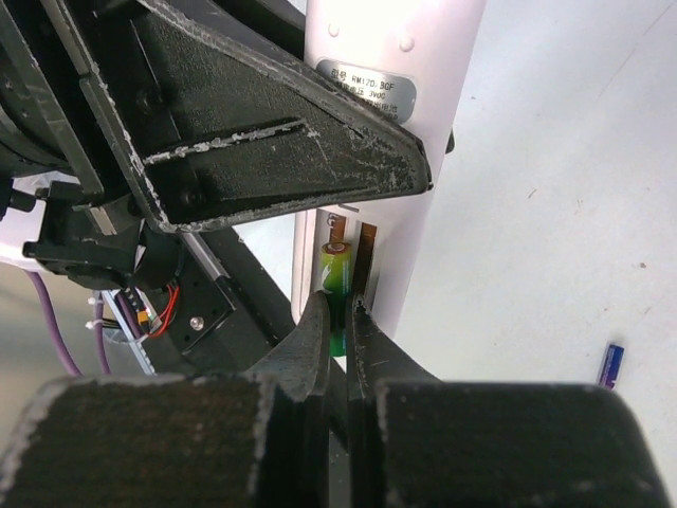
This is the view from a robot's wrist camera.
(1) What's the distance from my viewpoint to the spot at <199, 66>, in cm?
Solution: Depth: 11.1 centimeters.
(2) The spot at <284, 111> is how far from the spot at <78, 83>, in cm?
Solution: approx 6.3 centimeters
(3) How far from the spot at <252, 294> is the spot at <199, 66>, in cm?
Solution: About 33.9 centimeters.
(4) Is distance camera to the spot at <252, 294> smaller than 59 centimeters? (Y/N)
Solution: Y
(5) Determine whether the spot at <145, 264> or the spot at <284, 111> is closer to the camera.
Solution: The spot at <284, 111>.
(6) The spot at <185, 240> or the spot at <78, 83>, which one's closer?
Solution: The spot at <78, 83> is closer.
